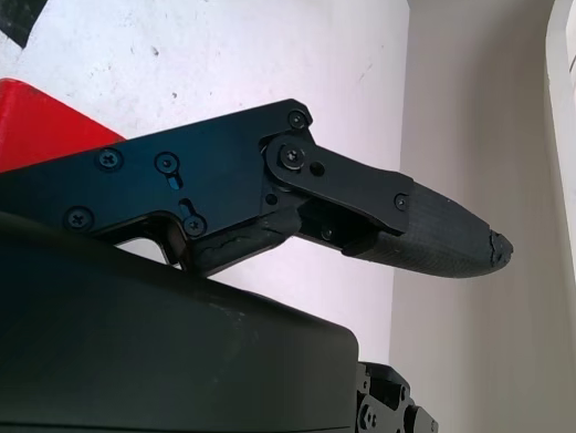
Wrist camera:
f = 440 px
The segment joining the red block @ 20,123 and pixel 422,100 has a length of 830 mm.
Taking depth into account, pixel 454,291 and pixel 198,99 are 561 mm apart.
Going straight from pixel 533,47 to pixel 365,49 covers 392 mm.
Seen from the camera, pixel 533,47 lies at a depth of 791 mm.
